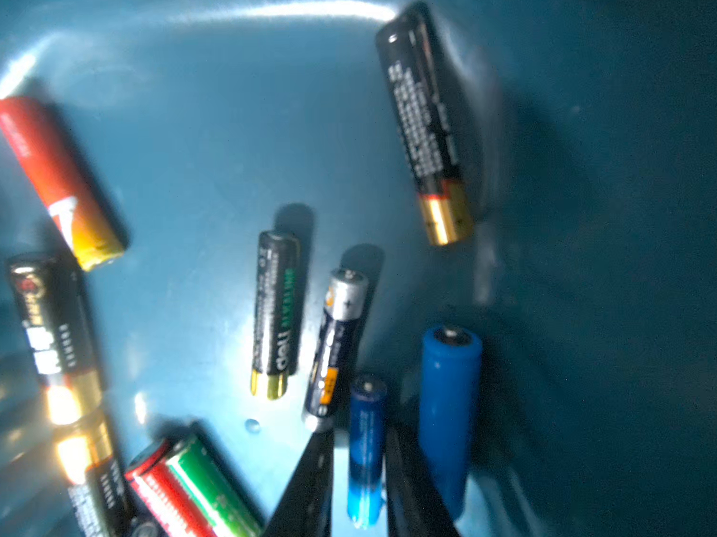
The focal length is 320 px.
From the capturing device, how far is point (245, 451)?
102 millimetres

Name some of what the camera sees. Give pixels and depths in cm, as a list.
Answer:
- slim blue battery [366,459]: 8.7 cm

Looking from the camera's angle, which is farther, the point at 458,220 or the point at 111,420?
the point at 111,420

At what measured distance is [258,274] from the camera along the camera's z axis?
7.8 cm

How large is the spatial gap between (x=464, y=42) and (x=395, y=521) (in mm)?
99

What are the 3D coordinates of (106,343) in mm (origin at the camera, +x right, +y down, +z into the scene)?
(-78, 22, 96)

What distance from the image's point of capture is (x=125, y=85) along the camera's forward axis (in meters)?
0.075

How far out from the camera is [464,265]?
0.265ft

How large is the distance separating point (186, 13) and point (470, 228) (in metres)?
0.079

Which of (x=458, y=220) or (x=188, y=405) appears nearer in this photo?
(x=458, y=220)

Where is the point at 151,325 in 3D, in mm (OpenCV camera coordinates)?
(-62, 16, 93)

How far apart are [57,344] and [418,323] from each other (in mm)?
101

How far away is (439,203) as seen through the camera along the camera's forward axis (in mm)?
72

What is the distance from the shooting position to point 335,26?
0.069 meters

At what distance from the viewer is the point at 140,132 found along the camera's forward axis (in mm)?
78

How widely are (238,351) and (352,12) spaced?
85mm

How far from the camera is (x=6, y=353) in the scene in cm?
8.8
